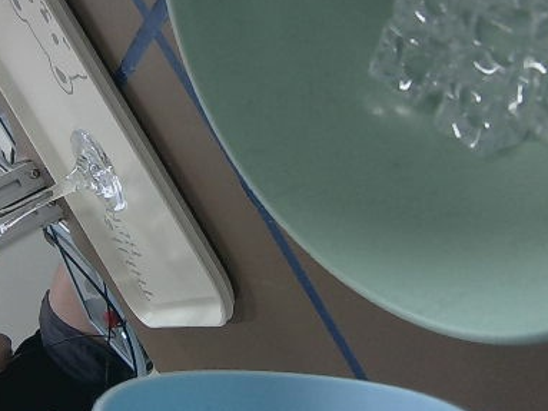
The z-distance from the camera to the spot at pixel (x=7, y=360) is 153.9 centimetres.
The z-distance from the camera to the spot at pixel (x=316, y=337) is 35.8 centimetres.
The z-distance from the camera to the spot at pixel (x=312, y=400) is 17.7 centimetres.
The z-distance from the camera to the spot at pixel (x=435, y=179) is 19.5 centimetres.
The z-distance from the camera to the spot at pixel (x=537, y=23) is 16.1 centimetres.
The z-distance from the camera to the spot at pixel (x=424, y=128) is 19.9 centimetres.
